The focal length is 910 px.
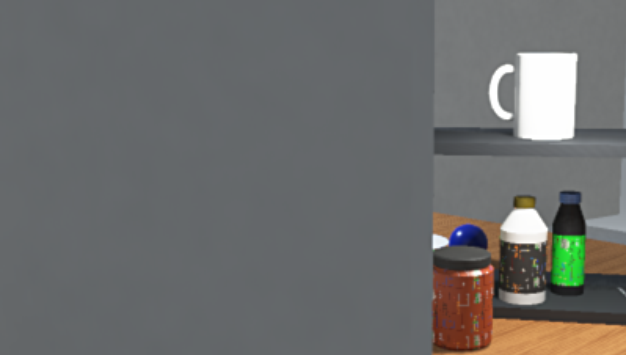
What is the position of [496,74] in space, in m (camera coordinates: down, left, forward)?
(-0.145, -0.260, 1.295)

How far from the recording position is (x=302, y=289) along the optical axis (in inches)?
24.81

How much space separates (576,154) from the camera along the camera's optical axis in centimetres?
118.6

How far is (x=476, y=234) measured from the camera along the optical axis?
1523 mm

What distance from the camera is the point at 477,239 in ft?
4.987

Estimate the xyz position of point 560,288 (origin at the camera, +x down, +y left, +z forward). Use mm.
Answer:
(158, -353, 1289)

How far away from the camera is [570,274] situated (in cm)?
128.1

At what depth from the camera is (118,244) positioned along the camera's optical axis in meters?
0.814

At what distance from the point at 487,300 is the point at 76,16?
59.3 cm

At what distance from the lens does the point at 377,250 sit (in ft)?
1.871

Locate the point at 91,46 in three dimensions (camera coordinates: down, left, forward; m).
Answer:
(-0.114, 0.193, 0.807)

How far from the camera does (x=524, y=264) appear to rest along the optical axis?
1242mm

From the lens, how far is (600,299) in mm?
1269
